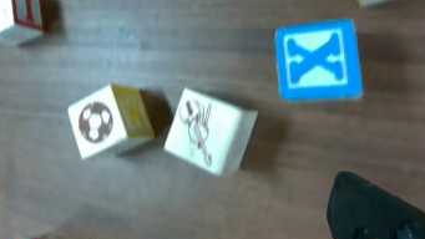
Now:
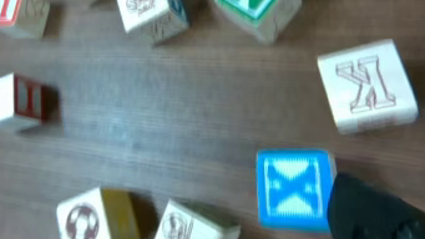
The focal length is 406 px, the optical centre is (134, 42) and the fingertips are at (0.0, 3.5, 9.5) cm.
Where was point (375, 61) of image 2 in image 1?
out of view
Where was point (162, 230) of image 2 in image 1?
[179, 117]
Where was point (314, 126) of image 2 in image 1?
[333, 3]
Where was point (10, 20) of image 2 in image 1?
out of view
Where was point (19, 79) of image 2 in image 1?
out of view
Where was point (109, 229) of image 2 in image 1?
[123, 123]
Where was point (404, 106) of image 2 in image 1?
out of view
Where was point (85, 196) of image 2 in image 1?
[96, 94]
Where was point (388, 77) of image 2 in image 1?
out of view
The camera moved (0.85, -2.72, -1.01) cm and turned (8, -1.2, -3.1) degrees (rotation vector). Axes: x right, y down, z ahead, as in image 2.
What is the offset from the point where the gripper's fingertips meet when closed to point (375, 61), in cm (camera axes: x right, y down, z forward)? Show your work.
In image 1: out of view, so can't triangulate
Depth ≈ 16.4 cm
Right of the camera ≈ 9.9 cm
Down from the camera ≈ 0.8 cm
Offset = (right, down, depth) − fingertips = (9.9, 0.8, 16.4) − (0.0, 3.5, 9.5) = (9.9, -2.7, 6.9) cm
Between the fingers? no
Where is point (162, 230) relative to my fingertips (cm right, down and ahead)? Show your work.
In image 1: (179, 117)
Lens distortion: small
With the camera's turn undone = (179, 117) rotated by (-8, 1.2, 3.1) degrees = (184, 181)
Shift in y = 181 − 230 = -49 px
Pixels from centre = 181 − 42 = 139 px
Depth = (focal length × move down − pixels from centre × move ahead) ÷ shift = (406 × (-2.72) − 139 × (-1.01)) ÷ (-49) = (-1104.32 − (-140.39)) ÷ (-49) = -963.93 ÷ (-49) = 19.7 cm
Right of the camera = (x − centre x) × depth ÷ focal length = (162 − 134) × 19.7 ÷ 406 = 1.4 cm
Down from the camera = (y − centre y) × depth ÷ focal length = (230 − 42) × 19.7 ÷ 406 = 9.1 cm
Offset = (right, down, depth) − fingertips = (1.4, 9.1, 19.7) − (0.0, 3.5, 9.5) = (1.4, 5.6, 10.2) cm
Between the fingers? no
